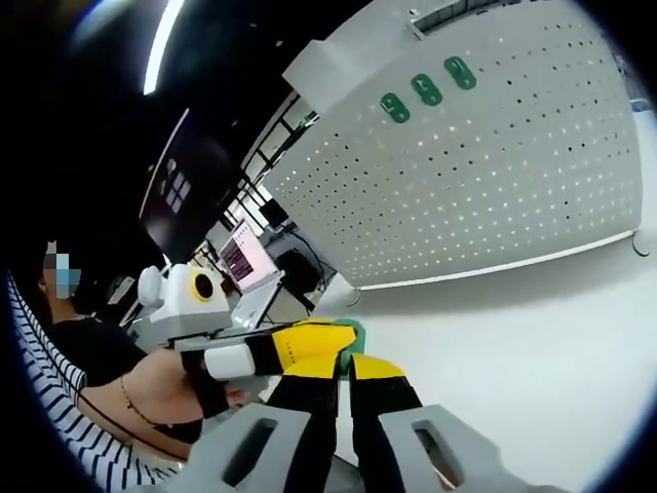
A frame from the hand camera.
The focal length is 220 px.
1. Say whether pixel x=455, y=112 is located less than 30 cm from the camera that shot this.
yes
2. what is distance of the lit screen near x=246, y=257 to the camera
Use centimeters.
79.3
